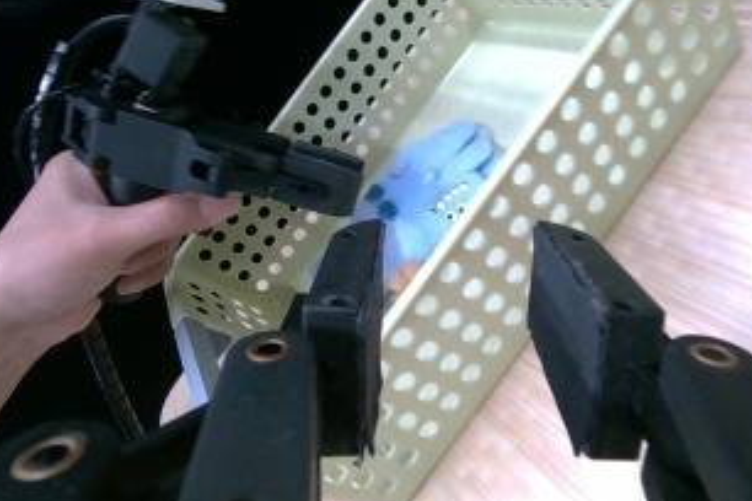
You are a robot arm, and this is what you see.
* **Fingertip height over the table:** 0.131 m
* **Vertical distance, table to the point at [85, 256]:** 0.146 m
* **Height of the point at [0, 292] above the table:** 0.164 m
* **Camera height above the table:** 0.208 m
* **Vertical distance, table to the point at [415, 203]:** 0.023 m
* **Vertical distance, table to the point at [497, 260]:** 0.052 m
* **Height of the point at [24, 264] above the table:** 0.163 m
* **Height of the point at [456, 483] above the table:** 0.000 m
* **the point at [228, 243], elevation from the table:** 0.060 m
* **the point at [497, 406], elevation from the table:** 0.000 m
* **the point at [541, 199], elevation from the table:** 0.051 m
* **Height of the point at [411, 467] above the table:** 0.017 m
